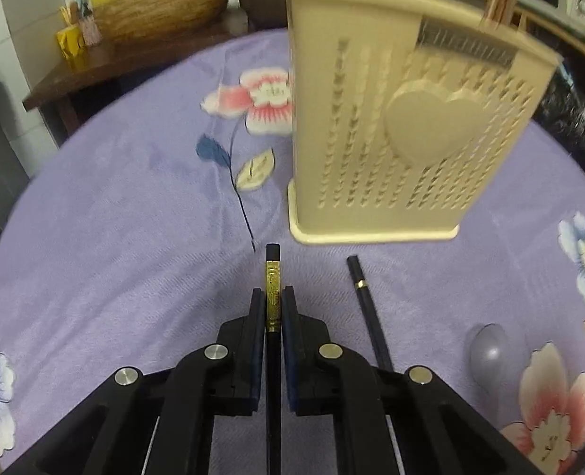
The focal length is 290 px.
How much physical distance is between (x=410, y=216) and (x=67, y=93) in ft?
2.463

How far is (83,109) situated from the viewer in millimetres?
571

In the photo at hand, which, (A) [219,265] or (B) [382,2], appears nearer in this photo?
(B) [382,2]

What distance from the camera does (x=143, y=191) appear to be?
217 mm

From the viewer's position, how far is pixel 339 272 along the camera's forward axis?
0.604 ft

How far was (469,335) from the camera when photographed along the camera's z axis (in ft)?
0.520

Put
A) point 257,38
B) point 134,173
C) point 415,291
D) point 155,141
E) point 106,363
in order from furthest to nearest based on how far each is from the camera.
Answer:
point 257,38
point 155,141
point 134,173
point 415,291
point 106,363

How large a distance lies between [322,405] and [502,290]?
7.34 inches

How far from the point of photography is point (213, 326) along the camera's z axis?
0.522 feet

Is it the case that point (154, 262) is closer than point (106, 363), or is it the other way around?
point (106, 363)

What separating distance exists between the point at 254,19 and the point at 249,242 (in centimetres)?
59.8

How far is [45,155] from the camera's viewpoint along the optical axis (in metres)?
0.614

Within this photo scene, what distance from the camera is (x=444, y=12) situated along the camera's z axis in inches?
2.81

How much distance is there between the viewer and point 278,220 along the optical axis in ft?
0.672

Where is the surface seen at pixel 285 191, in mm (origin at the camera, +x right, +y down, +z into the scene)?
(-5, -35, 221)

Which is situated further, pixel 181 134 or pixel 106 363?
pixel 181 134

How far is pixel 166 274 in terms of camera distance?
0.578 ft

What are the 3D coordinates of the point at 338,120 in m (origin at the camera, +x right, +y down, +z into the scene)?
(0.021, -0.051, 0.119)

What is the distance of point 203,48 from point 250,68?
27.4 cm

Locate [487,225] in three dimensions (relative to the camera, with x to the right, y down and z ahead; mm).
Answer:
(170, -8, 211)

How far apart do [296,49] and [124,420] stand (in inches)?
5.08

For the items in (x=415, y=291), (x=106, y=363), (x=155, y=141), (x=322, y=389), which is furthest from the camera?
(x=155, y=141)

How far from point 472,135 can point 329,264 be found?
0.117 meters
